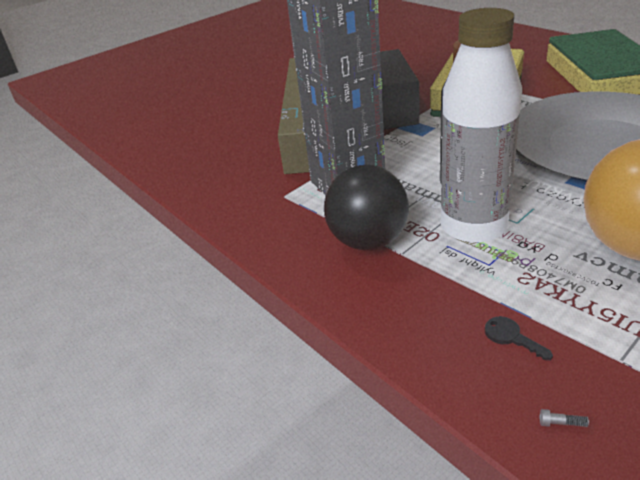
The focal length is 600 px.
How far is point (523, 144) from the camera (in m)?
0.473
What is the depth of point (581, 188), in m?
0.440
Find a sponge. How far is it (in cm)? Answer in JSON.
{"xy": [597, 61], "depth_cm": 55.7}
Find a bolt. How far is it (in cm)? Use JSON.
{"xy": [562, 419], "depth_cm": 28.2}
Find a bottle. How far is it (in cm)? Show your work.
Pixel: (480, 128)
Opposite edges: (478, 241), (484, 8)
Apparent size = sqrt((484 - 478)**2 + (241 - 8)**2) = 233 px
Actual size ~ 14.6 cm
Depth = focal length * actual size / apparent size = 600 * 14.6 / 233 = 37.6 cm
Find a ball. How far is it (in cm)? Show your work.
Pixel: (366, 207)
Opposite edges: (323, 207), (408, 207)
Apparent size = 408 - 323 = 85 px
Actual size ~ 5.5 cm
Depth = focal length * actual size / apparent size = 600 * 5.5 / 85 = 38.8 cm
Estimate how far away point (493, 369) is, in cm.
31.7
